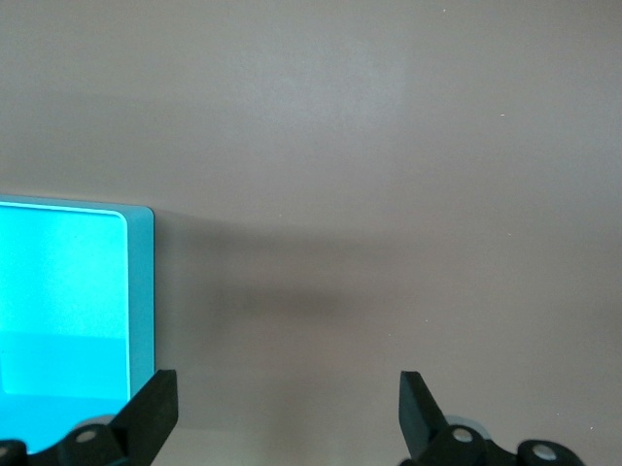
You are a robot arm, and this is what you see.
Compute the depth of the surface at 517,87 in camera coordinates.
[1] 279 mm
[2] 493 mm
2

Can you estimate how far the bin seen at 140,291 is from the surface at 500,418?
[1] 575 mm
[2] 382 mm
1

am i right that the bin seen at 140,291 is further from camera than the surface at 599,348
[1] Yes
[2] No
2

